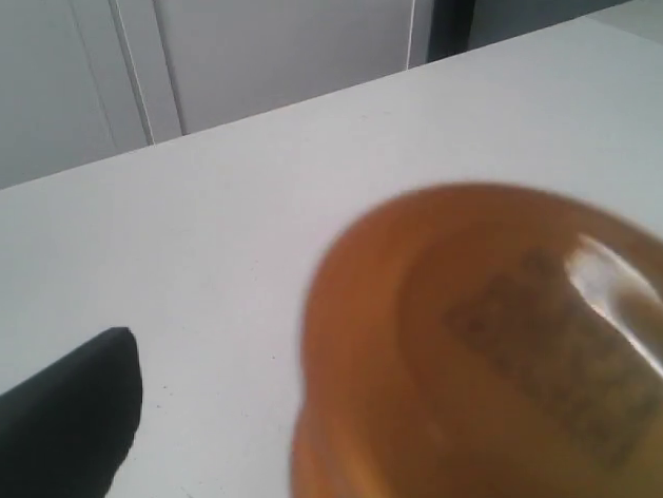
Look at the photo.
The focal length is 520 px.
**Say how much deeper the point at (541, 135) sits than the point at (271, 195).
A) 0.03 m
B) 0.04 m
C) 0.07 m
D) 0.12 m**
C) 0.07 m

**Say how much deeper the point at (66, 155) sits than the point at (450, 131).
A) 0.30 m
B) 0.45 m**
B) 0.45 m

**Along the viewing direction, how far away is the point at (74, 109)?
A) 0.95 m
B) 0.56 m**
A) 0.95 m

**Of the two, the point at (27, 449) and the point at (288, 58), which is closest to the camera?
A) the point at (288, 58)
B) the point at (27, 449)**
B) the point at (27, 449)

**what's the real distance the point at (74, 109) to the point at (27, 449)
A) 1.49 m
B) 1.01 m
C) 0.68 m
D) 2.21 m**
B) 1.01 m

